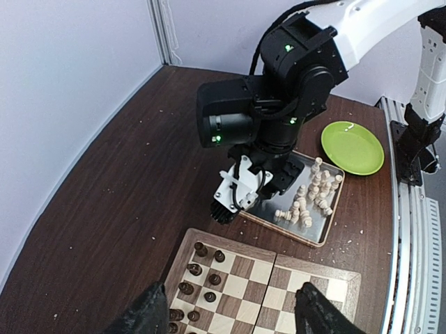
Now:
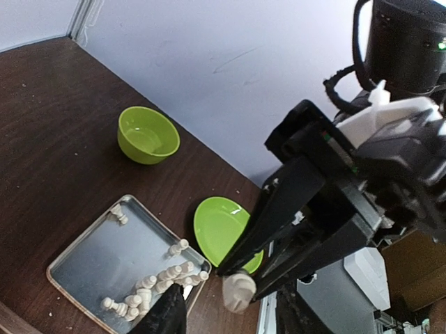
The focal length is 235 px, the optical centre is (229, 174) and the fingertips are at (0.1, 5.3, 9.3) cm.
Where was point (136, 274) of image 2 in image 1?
[292, 192]
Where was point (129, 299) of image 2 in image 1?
[291, 207]
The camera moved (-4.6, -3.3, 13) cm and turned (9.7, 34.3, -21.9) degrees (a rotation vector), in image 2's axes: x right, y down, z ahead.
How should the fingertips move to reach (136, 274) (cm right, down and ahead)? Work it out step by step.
Same point in image 1: (292, 192)
Lens distortion: too large to triangulate
Depth: about 26.6 cm
Right of the camera: about -11.9 cm
Down from the camera: about 12.8 cm
Offset = (right, down, depth) - fingertips = (-11.9, 12.8, 26.6) - (0.1, 5.3, 9.3) = (-12.0, 7.5, 17.3) cm
If I closed now, would that point be between the fingertips? no
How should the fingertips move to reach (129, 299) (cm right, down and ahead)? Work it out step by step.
Same point in image 1: (291, 207)
Lens distortion: too large to triangulate
Depth: about 23.0 cm
Right of the camera: about -11.6 cm
Down from the camera: about 14.6 cm
Offset = (right, down, depth) - fingertips = (-11.6, 14.6, 23.0) - (0.1, 5.3, 9.3) = (-11.7, 9.3, 13.7) cm
If I closed now, would that point be between the fingertips? no
